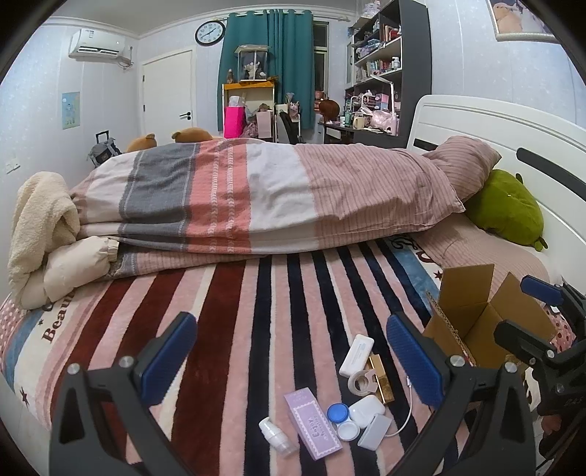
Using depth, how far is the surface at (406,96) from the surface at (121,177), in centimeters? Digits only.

162.8

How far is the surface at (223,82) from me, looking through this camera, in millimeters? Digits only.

2100

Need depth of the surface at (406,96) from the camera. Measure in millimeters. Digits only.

1110

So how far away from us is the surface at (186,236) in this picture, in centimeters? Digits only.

49.1

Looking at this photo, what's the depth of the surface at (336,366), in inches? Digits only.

12.6

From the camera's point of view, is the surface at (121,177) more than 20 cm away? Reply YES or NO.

YES

